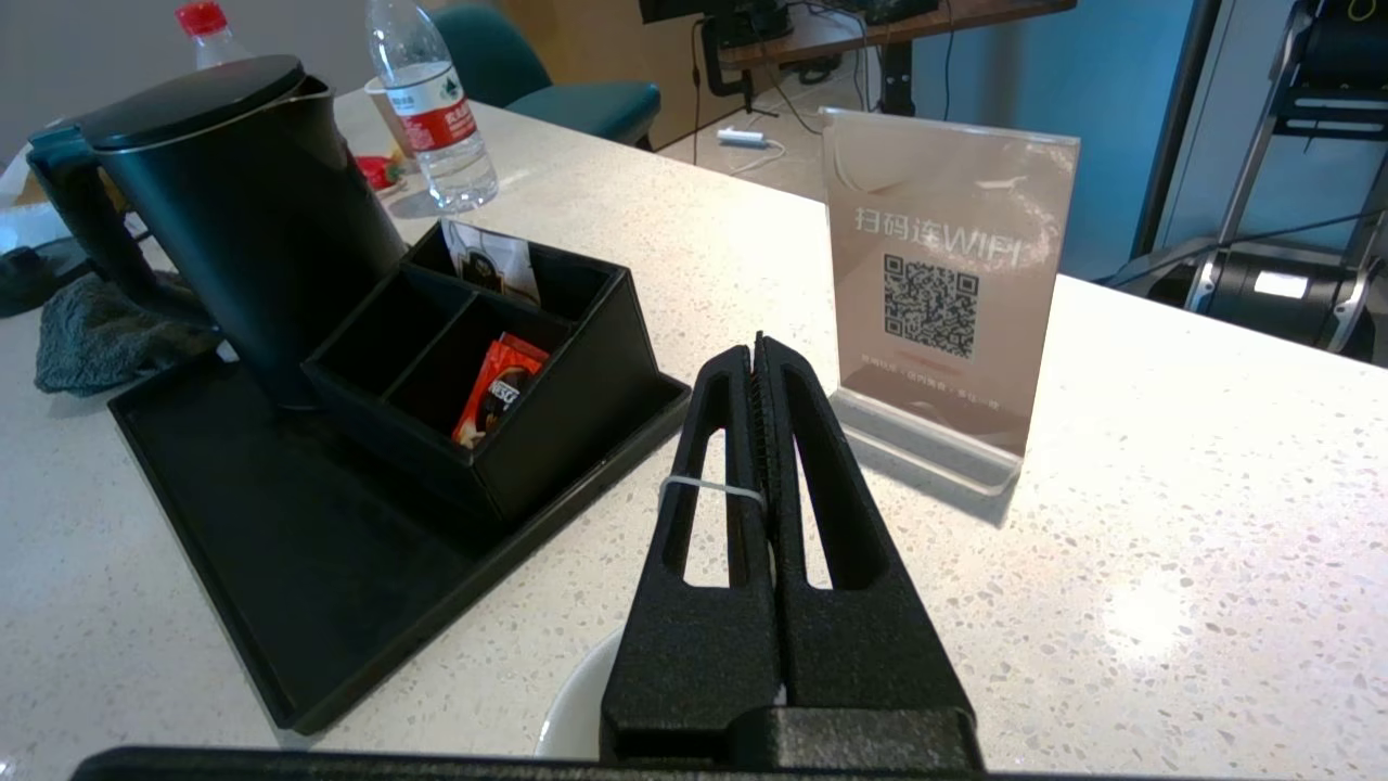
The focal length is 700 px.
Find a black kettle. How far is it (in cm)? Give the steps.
Location: (219, 148)
Opposite edges: (160, 84), (311, 407)
Size in the image = sqrt((311 - 160)^2 + (407 - 84)^2) = 357 px
Physical size: about 21.0 cm
Depth = focal length * physical size / size in the image = 700 * 21.0 / 357 = 41.2 cm
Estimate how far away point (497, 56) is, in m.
1.650
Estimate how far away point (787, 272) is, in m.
0.488
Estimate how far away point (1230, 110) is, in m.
1.158
